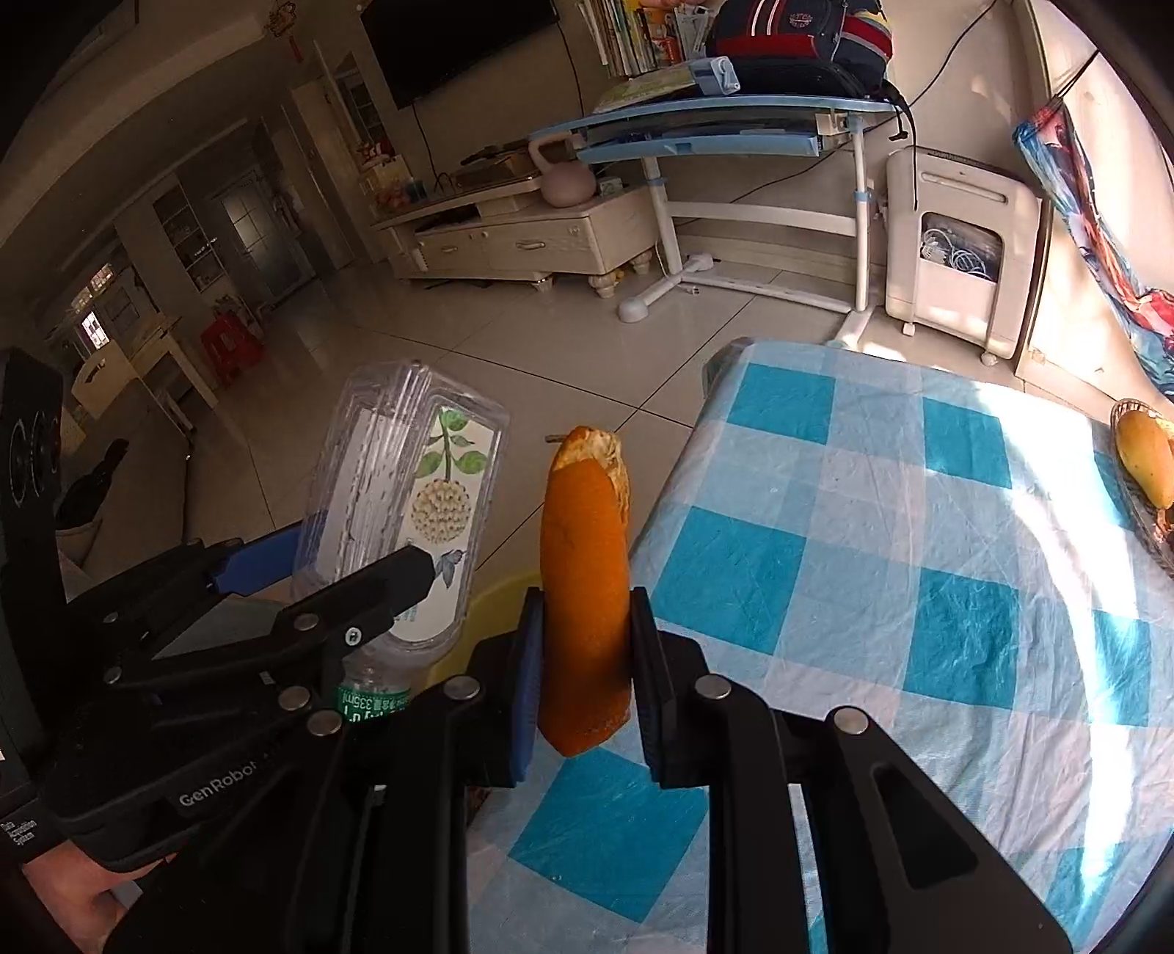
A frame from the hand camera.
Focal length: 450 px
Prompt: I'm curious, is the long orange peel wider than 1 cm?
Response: yes

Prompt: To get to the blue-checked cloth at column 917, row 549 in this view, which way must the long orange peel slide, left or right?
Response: right

